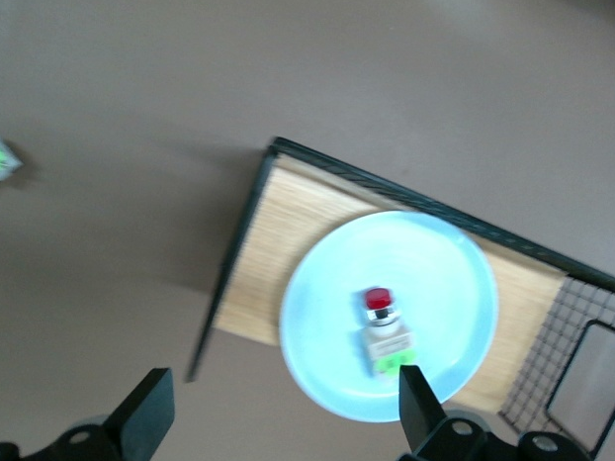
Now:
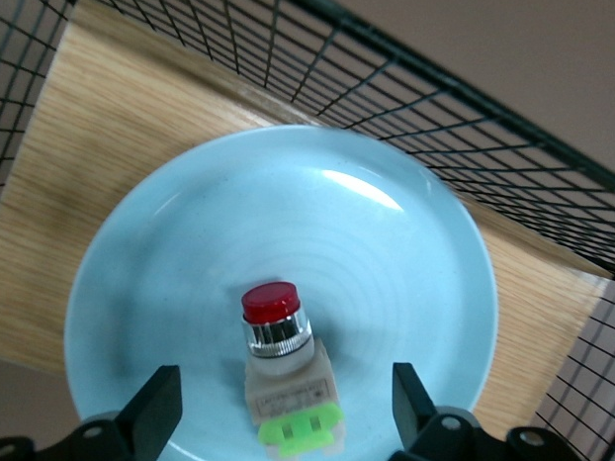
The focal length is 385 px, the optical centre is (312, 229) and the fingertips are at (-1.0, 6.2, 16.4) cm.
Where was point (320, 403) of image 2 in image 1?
[406, 348]
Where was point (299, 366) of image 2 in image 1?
[395, 330]
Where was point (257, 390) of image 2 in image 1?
[373, 342]
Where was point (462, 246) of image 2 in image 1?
[477, 267]
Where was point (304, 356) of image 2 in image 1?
[398, 325]
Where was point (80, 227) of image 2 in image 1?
[276, 265]
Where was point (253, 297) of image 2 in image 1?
[370, 296]
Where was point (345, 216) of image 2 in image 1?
[416, 253]
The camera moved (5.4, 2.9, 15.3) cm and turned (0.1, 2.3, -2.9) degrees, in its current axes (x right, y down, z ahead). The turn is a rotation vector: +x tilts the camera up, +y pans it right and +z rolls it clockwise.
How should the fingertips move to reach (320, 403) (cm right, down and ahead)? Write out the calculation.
In image 1: (406, 348)
Lens distortion: small
Without the rotation = (406, 348) rotated by (-0.1, -2.3, 2.9) degrees = (384, 352)
Shift in x = 384 - 320 = 64 px
Pixels from centre = 384 - 312 = 72 px
Depth = (focal length · move right - pixels from centre · move ahead) / shift = (385 · 5.4 - 72 · 15.3) / 64 = (2079 - 1101.6) / 64 = 977.4 / 64 = 15.3 cm
Right of the camera = (x - centre x) · depth / focal length = (320 - 312) · 15.3 / 385 = 0.3 cm
Down from the camera = (y - centre y) · depth / focal length = (403 - 229) · 15.3 / 385 = 6.9 cm
From the fingertips = (right, down, depth) - fingertips = (0.3, 6.9, 15.3) - (-1.0, 6.2, 16.4) = (1.3, 0.7, -1.1) cm
Is that point where the fingertips would close? yes
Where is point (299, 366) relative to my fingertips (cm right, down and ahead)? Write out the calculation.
In image 1: (395, 330)
Lens distortion: small
Without the rotation = (395, 330) rotated by (-0.1, -2.3, 2.9) degrees = (374, 334)
Shift in x = 374 - 299 = 75 px
Pixels from centre = 374 - 312 = 62 px
Depth = (focal length · move right - pixels from centre · move ahead) / shift = (385 · 5.4 - 62 · 15.3) / 75 = (2079 - 948.6) / 75 = 1130.4 / 75 = 15.1 cm
Right of the camera = (x - centre x) · depth / focal length = (299 - 312) · 15.1 / 385 = -0.5 cm
Down from the camera = (y - centre y) · depth / focal length = (366 - 229) · 15.1 / 385 = 5.4 cm
From the fingertips = (right, down, depth) - fingertips = (-0.5, 5.4, 15.1) - (-1.0, 6.2, 16.4) = (0.5, -0.8, -1.3) cm
Is that point where the fingertips would close? yes
